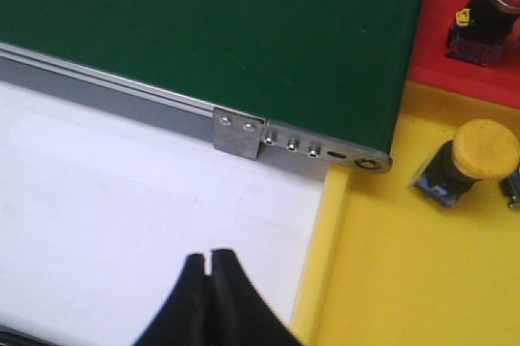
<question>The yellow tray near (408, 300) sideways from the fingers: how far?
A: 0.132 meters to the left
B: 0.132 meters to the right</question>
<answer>B</answer>
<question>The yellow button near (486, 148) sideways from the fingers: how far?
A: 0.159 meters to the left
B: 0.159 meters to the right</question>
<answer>B</answer>
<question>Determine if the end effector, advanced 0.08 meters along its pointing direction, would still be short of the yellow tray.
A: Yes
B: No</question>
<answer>A</answer>
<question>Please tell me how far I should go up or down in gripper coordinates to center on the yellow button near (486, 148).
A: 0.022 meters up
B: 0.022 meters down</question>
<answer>B</answer>
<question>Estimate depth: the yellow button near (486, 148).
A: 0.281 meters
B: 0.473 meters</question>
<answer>A</answer>
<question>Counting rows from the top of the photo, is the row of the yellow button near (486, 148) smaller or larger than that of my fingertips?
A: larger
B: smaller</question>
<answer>B</answer>
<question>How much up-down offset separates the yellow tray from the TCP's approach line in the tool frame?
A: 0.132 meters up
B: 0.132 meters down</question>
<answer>B</answer>
